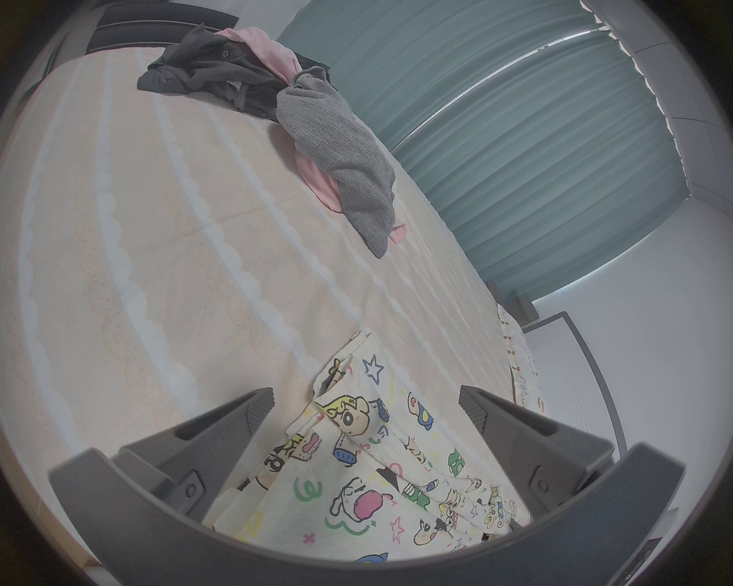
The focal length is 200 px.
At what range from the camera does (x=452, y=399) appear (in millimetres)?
275

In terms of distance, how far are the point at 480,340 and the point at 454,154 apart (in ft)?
4.09

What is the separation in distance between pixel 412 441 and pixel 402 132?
1.60m

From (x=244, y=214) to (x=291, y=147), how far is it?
0.21m

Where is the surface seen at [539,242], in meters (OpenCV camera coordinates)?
(1.307, -0.385, 1.162)

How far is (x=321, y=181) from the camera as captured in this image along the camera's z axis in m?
0.26

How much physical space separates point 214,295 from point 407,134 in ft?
5.06

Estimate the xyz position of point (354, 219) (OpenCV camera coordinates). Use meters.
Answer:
(-0.016, -0.112, 0.289)

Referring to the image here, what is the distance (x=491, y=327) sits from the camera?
739 millimetres

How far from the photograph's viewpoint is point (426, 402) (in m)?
0.23

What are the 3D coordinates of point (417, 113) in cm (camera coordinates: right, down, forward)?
(35.2, -121.3, 102.5)

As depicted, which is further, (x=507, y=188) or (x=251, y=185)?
(x=507, y=188)

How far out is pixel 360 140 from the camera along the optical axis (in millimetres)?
228

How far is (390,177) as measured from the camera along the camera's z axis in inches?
12.31

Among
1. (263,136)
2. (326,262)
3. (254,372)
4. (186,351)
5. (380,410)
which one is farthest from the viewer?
(263,136)

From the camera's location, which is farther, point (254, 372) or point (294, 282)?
point (294, 282)

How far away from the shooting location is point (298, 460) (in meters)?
0.09

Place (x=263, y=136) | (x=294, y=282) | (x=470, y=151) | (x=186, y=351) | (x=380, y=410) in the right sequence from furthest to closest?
(x=470, y=151)
(x=263, y=136)
(x=294, y=282)
(x=380, y=410)
(x=186, y=351)

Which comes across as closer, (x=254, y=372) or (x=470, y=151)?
(x=254, y=372)

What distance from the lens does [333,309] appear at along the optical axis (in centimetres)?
19.1

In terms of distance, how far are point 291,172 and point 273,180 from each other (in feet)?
0.16

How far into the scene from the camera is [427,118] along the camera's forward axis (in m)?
1.02

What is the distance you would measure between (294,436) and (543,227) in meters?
1.76
